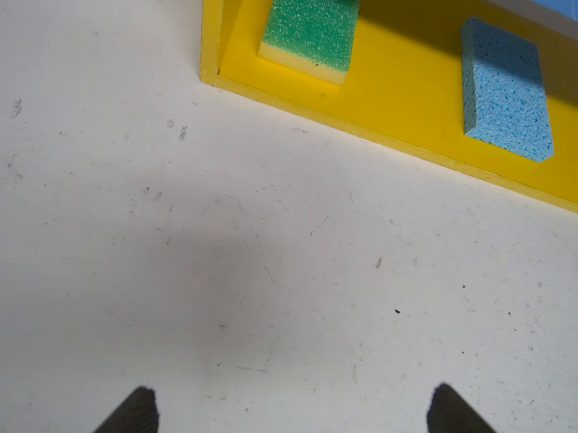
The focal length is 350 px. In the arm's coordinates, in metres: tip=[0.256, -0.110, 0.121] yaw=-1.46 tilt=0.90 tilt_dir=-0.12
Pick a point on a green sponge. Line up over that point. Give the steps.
Green sponge: at (308, 37)
Going straight down, the gripper lands at: (234, 380)
Offset right in the image: about 0.036 m
Offset up in the image: about 0.212 m
Image right, in the arm's axes = (cos(yaw), sin(yaw)) = (cos(-1.46), sin(-1.46)) = (0.111, -0.994)
Image up, in the arm's axes = (-sin(yaw), cos(yaw)) = (0.994, 0.111)
Move = offset right * image right + offset up * image up = 0.036 * (0.111, -0.994) + 0.212 * (0.994, 0.111) = (0.215, -0.012) m
Target = tip + move = (0.256, -0.110) + (0.215, -0.012) = (0.471, -0.122) m
Distance to move = sqrt(0.215^2 + (-0.012)^2) = 0.215 m
Lined up to begin with (within 0.02 m)? 0.215 >= 0.02, so no
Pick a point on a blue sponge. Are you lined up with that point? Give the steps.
Blue sponge: at (505, 100)
Going straight down, the gripper lands at: (234, 380)
Offset right in the image: about 0.213 m
Offset up in the image: about 0.201 m
Image right, in the arm's axes = (cos(yaw), sin(yaw)) = (cos(-1.46), sin(-1.46)) = (0.111, -0.994)
Image up, in the arm's axes = (-sin(yaw), cos(yaw)) = (0.994, 0.111)
Move = offset right * image right + offset up * image up = 0.213 * (0.111, -0.994) + 0.201 * (0.994, 0.111) = (0.223, -0.189) m
Target = tip + move = (0.256, -0.110) + (0.223, -0.189) = (0.479, -0.299) m
Distance to move = sqrt(0.223^2 + (-0.189)^2) = 0.292 m
Lined up (within 0.02 m)? 0.292 >= 0.02, so no
